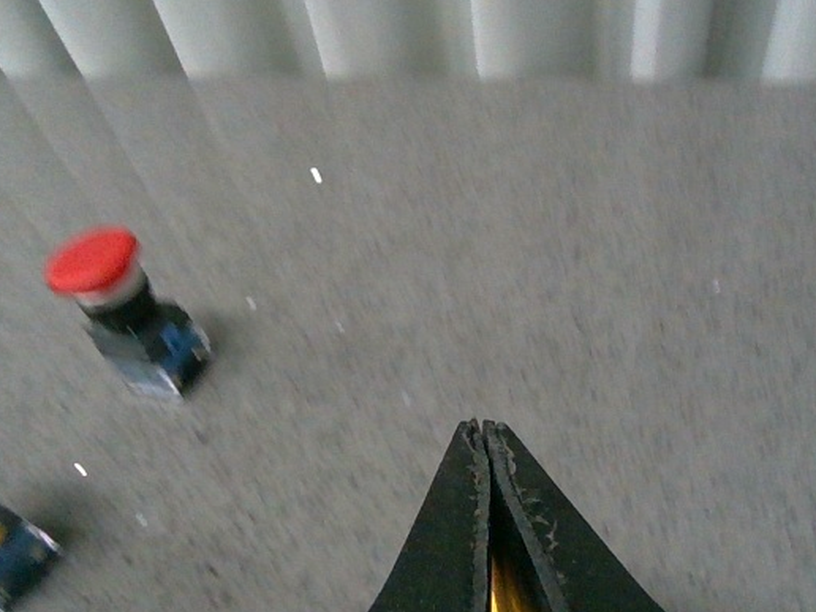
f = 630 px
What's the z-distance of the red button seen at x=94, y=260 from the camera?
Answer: 9.7 in
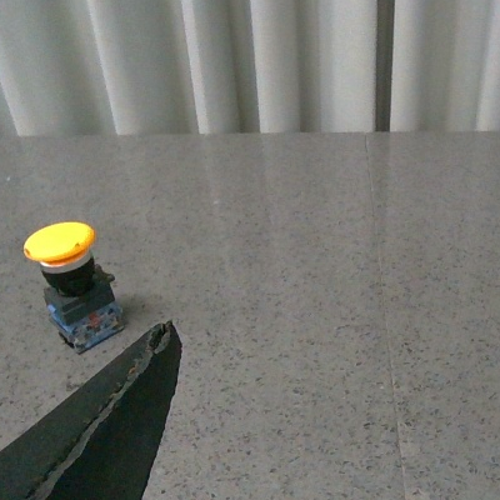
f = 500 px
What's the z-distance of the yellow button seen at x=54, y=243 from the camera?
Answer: 11.3 in
